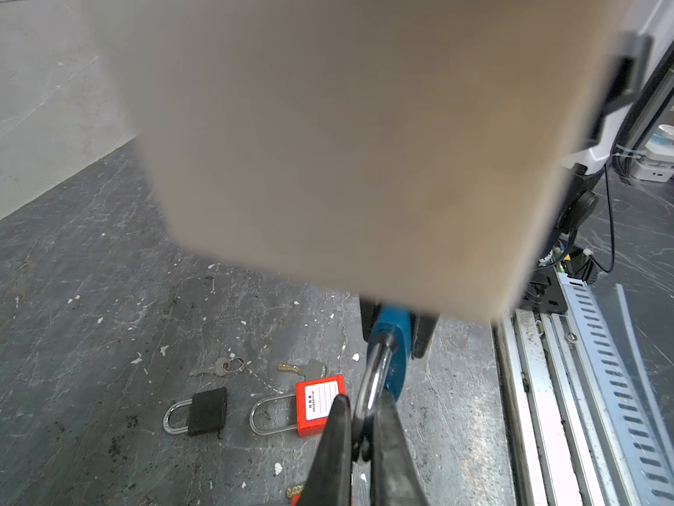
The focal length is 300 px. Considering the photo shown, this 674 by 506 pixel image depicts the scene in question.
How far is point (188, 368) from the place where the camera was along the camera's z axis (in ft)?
1.065

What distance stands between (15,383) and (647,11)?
658 mm

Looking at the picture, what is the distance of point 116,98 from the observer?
25.13 inches

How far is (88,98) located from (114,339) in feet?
1.580

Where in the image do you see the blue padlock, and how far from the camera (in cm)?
(392, 327), 10.6 cm

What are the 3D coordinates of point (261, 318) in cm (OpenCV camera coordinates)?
(-8.6, 7.0, 36.1)

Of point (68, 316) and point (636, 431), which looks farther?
point (68, 316)

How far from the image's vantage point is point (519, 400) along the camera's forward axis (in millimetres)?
290

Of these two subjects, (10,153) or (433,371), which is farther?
(10,153)

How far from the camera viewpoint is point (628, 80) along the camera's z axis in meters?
0.063

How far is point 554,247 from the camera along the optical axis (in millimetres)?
409

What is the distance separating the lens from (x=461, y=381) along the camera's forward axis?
0.304 meters

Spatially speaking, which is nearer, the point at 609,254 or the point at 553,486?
the point at 553,486

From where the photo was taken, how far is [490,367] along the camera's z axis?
31.3 cm

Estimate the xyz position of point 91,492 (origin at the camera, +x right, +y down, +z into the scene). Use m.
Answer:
(-0.189, 0.173, 0.261)

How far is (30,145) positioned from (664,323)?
943 mm

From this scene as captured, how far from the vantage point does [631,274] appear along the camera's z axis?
0.387 meters

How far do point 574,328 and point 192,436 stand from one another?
1.370 feet
